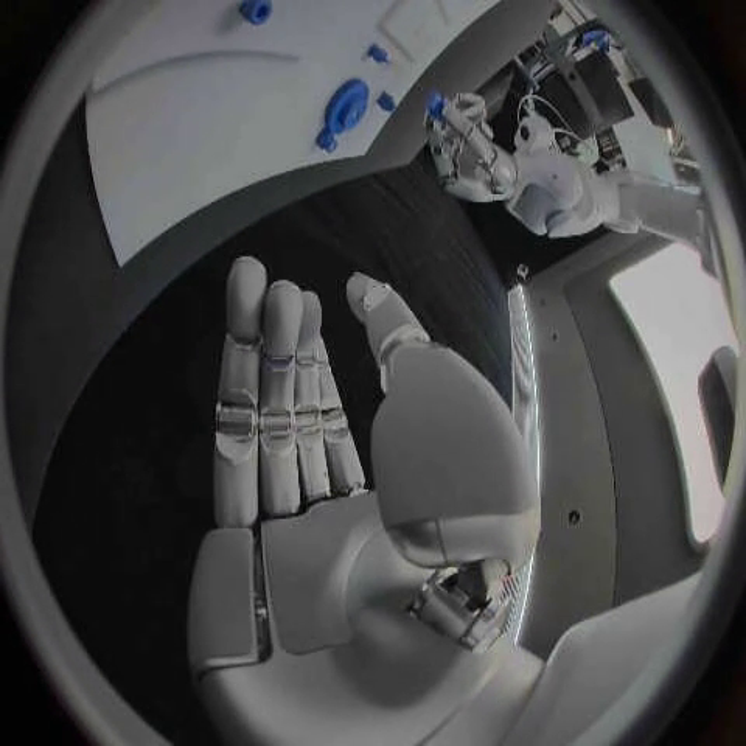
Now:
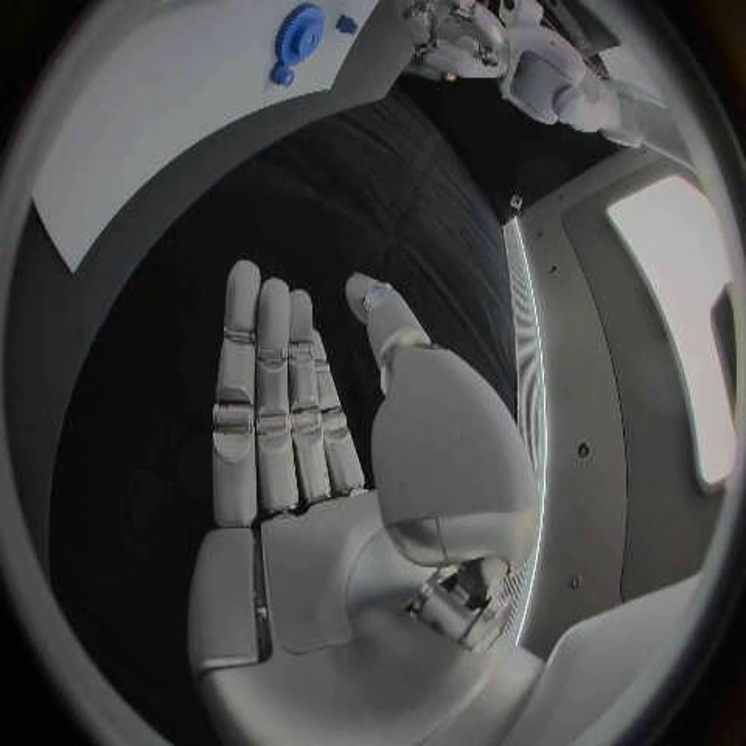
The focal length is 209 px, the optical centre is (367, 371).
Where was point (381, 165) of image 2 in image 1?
[399, 222]
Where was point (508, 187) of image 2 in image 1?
[516, 254]
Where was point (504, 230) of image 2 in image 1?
[508, 296]
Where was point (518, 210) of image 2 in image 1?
[523, 278]
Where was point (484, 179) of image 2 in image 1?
[493, 245]
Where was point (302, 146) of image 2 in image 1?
[329, 192]
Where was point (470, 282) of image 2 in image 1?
[472, 344]
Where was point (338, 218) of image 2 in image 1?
[355, 267]
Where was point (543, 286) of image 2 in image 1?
[543, 352]
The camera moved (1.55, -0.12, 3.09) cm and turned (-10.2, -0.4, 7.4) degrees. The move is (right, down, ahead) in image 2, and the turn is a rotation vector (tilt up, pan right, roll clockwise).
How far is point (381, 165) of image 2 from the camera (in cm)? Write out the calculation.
Match in image 1: (399, 222)
Lens distortion: too large to triangulate
Depth by eye ~ 95.9 cm
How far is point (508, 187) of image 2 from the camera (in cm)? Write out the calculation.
Match in image 1: (516, 254)
Lens distortion: too large to triangulate
Depth by eye ~ 197.6 cm
